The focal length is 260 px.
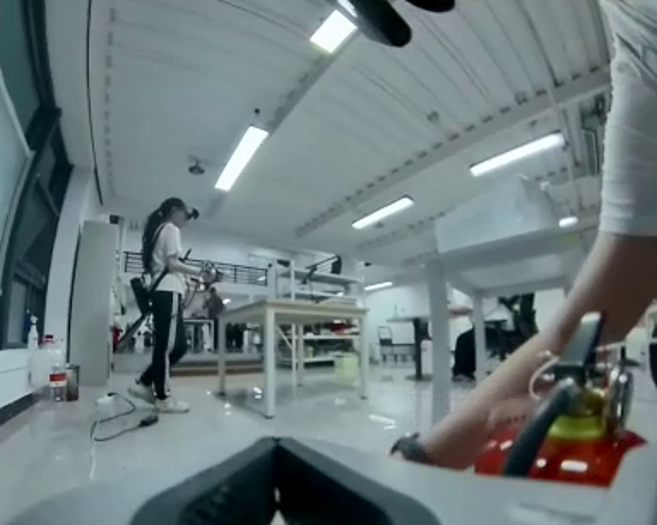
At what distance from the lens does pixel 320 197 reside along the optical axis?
404.9 cm

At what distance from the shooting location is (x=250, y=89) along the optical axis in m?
2.178

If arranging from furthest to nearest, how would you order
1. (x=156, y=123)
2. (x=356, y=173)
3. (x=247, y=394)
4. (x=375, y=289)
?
1. (x=375, y=289)
2. (x=356, y=173)
3. (x=156, y=123)
4. (x=247, y=394)

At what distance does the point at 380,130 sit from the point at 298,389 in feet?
9.390

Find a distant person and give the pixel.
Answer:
(165, 296)

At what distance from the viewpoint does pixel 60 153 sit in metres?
1.751

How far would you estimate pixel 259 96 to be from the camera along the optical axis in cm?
226.8

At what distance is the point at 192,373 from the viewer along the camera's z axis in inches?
108.27

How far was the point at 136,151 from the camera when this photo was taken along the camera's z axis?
2.472m

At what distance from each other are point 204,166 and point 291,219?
1.891 m

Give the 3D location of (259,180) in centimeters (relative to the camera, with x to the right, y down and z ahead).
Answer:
(-91.0, -115.5, 346.6)

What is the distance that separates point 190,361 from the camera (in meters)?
2.914

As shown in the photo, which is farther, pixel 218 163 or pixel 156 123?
pixel 218 163

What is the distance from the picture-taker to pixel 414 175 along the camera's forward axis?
3.405 meters

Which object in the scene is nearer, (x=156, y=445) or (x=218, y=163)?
(x=156, y=445)

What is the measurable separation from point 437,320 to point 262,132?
223.9 centimetres

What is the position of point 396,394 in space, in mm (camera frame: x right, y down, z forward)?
(616, 1089, 2042)

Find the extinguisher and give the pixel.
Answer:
[563,454]

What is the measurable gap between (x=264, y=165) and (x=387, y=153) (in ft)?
5.004
